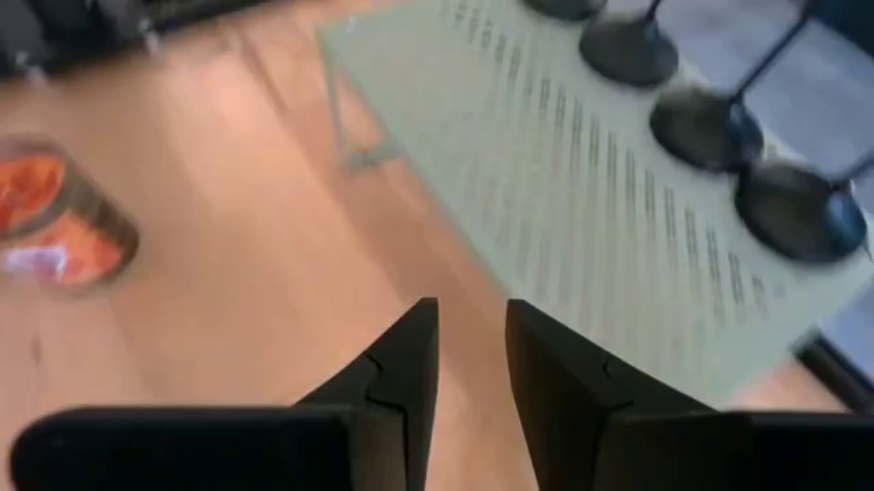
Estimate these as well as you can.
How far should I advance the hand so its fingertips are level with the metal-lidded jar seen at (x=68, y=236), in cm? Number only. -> 17.7
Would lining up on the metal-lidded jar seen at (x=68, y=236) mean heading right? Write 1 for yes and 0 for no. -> 0
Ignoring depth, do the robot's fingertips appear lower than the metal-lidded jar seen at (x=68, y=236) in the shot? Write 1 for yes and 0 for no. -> 1
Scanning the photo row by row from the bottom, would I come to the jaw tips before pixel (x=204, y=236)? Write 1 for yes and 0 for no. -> 1
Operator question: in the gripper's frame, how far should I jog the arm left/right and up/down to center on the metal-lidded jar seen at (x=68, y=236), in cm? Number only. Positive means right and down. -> [-25.3, 4.1]
